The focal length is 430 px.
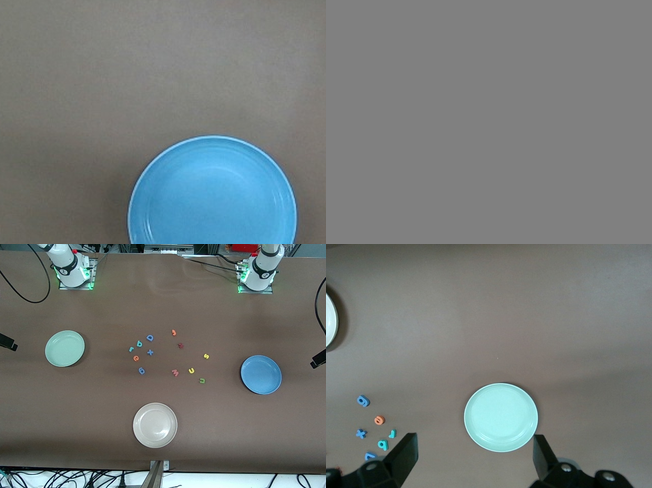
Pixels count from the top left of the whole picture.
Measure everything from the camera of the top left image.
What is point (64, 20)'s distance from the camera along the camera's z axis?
0.523 m

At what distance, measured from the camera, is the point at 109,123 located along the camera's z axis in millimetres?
528

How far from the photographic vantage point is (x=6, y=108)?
53.2cm

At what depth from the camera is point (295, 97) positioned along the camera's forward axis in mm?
515

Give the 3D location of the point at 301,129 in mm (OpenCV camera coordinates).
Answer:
(171, 9, 517)

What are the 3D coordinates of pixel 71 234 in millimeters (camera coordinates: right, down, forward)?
(-109, 135, 537)

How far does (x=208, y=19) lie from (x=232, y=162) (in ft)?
0.576

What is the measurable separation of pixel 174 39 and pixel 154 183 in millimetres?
174

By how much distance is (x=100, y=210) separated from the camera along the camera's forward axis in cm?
53.4

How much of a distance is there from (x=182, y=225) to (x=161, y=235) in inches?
1.09

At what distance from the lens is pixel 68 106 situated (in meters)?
0.529

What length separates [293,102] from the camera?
1.691 feet

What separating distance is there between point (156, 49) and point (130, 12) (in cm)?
5.4

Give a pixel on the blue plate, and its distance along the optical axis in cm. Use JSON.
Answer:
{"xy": [212, 220], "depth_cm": 52.3}

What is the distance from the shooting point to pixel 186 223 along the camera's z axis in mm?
524
